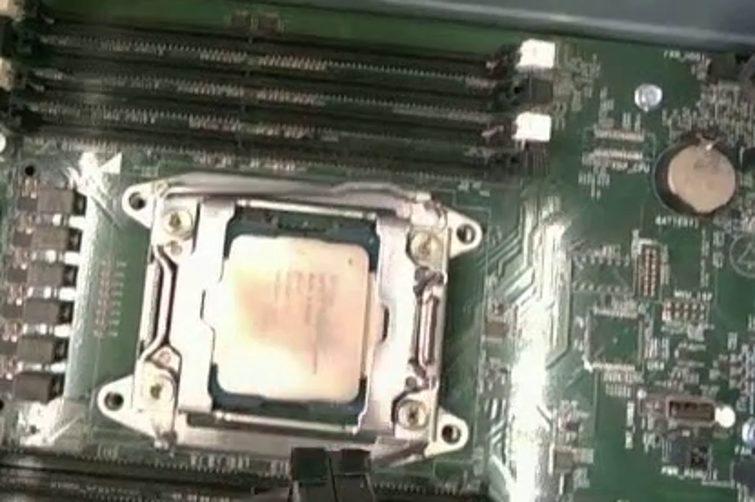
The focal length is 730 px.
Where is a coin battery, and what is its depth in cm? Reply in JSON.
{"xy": [697, 177], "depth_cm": 20.5}
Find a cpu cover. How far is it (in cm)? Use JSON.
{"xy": [184, 277], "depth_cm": 19.8}
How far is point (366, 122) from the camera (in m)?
0.207
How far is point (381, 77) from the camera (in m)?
0.211
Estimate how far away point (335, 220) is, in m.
0.203
